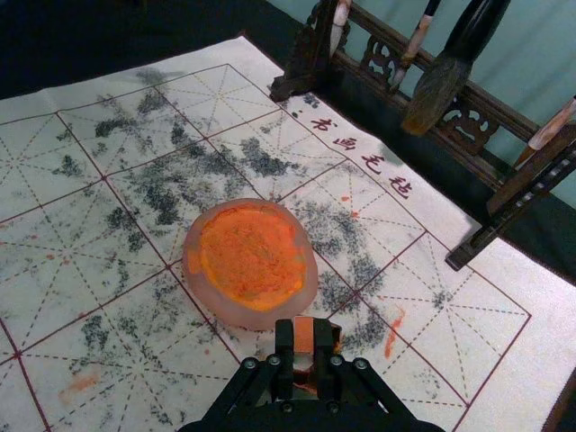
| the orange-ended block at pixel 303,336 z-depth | 6.0 inches |
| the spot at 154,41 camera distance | 16.8 inches |
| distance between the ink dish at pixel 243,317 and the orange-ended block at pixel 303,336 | 3.2 inches |
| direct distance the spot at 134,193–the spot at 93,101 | 5.1 inches |
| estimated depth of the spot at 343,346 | 9.4 inches |
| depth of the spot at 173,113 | 13.9 inches |
